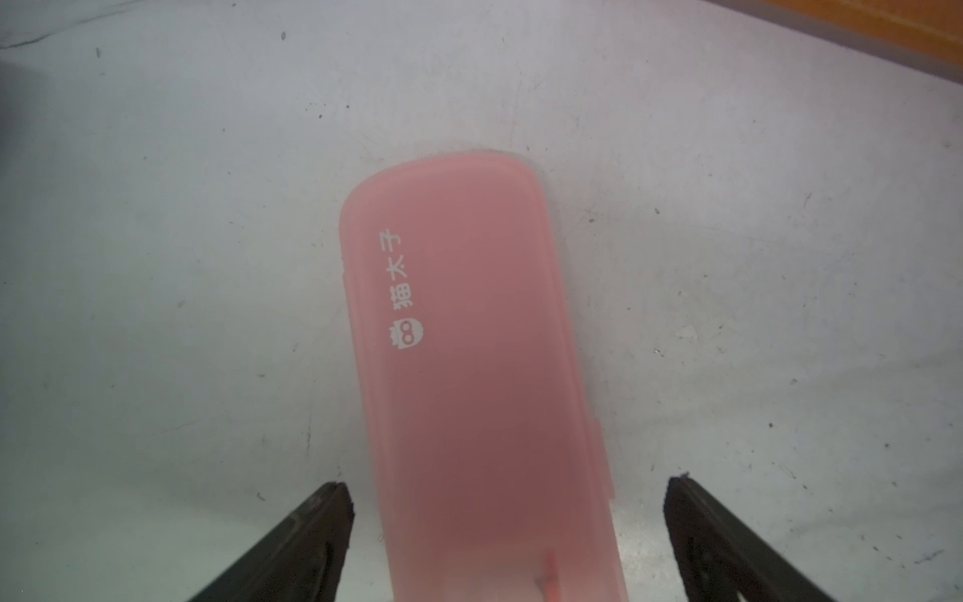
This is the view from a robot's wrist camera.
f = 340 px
**Question:** how far is the hand from the pink case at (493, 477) at the finger tips
[1] 1 inch [2] 2 inches
**Answer:** [1] 1 inch

